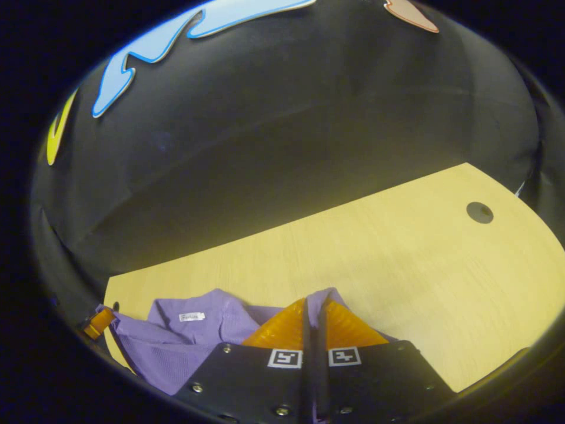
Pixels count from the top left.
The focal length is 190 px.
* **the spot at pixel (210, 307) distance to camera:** 222 mm
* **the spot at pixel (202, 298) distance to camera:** 241 mm
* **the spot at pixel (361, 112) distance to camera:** 199 mm
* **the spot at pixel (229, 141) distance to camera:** 212 mm
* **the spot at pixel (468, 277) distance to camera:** 124 mm
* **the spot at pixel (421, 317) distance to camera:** 124 mm
